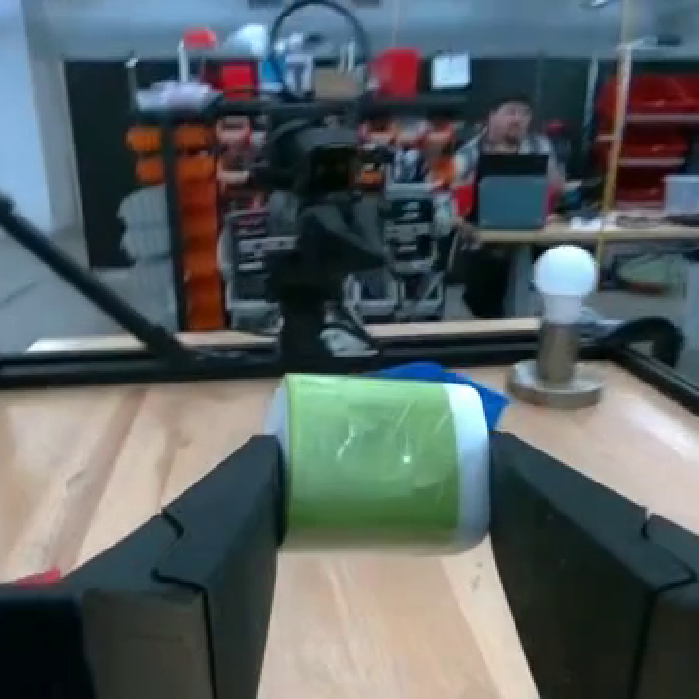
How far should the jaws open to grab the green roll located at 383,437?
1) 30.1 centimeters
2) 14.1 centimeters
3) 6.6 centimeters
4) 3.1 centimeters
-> 4
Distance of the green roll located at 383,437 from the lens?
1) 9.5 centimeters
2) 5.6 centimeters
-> 1
